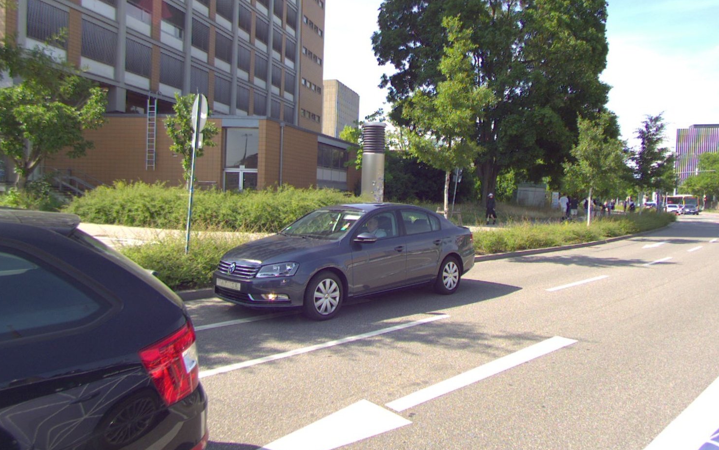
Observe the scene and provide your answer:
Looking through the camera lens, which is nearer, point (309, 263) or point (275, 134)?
point (309, 263)

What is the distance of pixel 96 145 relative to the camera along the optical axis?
2629 centimetres

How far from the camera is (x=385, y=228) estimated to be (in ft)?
24.4

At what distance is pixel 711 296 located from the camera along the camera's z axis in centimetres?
838

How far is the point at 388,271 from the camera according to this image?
6.93 meters

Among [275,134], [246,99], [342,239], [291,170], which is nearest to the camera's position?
[342,239]

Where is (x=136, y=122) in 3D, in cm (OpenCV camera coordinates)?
(-1227, -538, 2576)

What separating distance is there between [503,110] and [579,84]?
4798 millimetres

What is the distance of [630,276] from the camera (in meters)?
10.3

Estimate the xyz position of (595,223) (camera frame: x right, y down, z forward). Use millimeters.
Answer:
(10132, -114, 21508)

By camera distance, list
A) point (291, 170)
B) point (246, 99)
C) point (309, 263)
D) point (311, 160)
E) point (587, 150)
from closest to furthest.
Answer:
point (309, 263), point (587, 150), point (291, 170), point (311, 160), point (246, 99)

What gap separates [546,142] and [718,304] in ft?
93.8

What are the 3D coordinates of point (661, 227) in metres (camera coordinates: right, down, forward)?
(17.93, 0.12, 29.99)

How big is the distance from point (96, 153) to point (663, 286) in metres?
27.0

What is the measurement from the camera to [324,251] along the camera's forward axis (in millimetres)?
6206

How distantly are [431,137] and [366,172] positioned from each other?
6837 mm

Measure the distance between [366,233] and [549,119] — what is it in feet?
81.2

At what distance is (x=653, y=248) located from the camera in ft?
56.4

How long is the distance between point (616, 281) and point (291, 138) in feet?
66.4

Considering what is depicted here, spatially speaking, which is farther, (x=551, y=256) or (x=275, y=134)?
(x=275, y=134)

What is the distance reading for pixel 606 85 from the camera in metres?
30.7

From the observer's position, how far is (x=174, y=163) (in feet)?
83.7

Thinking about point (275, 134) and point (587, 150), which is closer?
point (587, 150)
